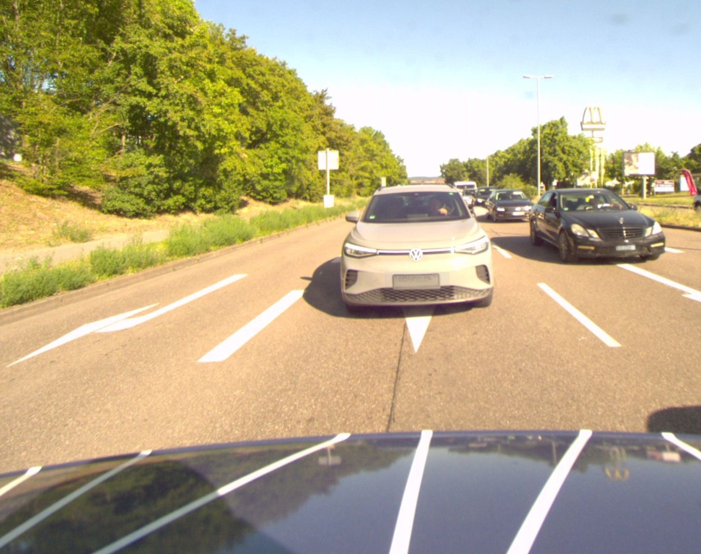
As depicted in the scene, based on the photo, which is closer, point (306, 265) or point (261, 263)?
point (306, 265)

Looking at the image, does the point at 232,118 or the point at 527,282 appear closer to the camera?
the point at 527,282

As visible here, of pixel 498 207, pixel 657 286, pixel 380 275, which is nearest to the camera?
pixel 380 275

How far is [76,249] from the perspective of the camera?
44.8 ft

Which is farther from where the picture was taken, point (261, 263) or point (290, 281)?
point (261, 263)

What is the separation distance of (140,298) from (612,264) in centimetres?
880

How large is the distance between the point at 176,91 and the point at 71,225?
17.0ft

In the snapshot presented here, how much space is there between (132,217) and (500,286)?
15.3 metres

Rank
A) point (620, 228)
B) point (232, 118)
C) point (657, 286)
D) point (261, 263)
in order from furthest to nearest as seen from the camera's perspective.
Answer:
1. point (232, 118)
2. point (261, 263)
3. point (620, 228)
4. point (657, 286)

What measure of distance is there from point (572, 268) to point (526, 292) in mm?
2451

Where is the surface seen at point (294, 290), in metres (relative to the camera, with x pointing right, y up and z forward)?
(-0.89, -0.19, 8.56)

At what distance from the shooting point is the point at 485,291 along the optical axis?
5.38 meters

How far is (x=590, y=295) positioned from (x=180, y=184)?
17109mm

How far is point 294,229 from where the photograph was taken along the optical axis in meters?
19.5

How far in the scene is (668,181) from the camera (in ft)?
189

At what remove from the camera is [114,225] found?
1723cm

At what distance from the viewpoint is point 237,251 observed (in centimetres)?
1402

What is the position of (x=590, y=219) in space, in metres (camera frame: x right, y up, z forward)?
(4.93, 1.11, 8.86)

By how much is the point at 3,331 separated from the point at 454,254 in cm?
583

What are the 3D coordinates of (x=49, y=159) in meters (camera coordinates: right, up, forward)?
(-9.69, 3.99, 16.89)

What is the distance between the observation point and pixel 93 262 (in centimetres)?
1096

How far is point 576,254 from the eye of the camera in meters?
8.60

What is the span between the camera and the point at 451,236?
586cm
